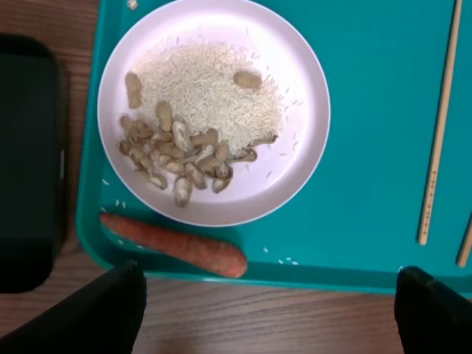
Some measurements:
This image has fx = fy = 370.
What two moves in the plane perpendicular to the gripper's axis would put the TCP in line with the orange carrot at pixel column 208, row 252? 5.1 centimeters to the left, 13.7 centimeters down
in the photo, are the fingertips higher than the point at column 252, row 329 Yes
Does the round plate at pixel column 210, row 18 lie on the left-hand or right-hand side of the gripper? Left
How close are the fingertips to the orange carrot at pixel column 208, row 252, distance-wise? 21.9 centimeters
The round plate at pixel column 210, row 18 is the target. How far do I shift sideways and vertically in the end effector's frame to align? 4.9 centimeters to the left, 3.5 centimeters up
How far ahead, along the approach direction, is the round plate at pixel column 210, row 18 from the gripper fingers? 24.6 centimeters
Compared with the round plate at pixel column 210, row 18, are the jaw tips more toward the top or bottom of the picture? Bottom
